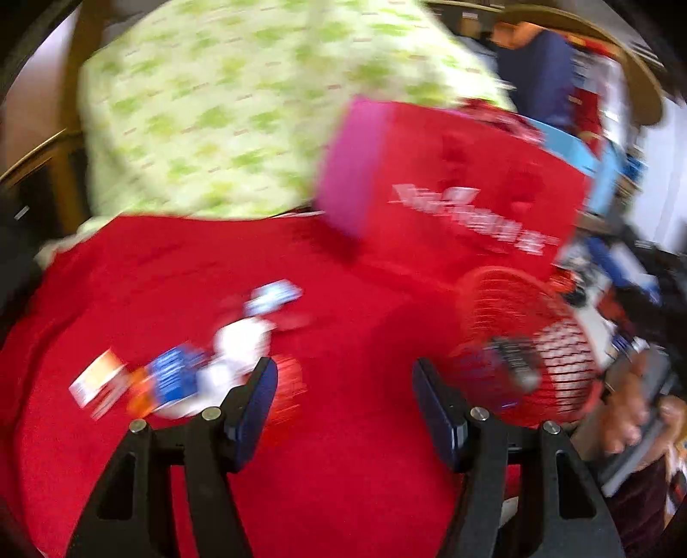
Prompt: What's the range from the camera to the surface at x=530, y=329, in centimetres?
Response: 35 centimetres

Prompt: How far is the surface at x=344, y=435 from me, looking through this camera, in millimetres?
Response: 274 millimetres

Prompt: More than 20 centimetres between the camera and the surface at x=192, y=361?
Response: yes

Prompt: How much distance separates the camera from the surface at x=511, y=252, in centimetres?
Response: 37 centimetres

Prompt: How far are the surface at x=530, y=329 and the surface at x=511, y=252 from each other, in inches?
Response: 5 inches

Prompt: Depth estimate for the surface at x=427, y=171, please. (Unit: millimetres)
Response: 361 millimetres

